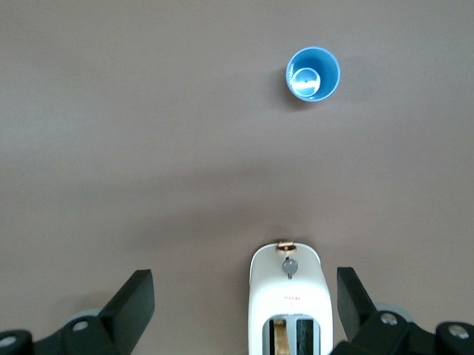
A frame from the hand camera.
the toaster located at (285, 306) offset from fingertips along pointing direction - 29.5 cm
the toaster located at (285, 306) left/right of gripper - right
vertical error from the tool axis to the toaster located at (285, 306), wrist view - 20.0 cm down
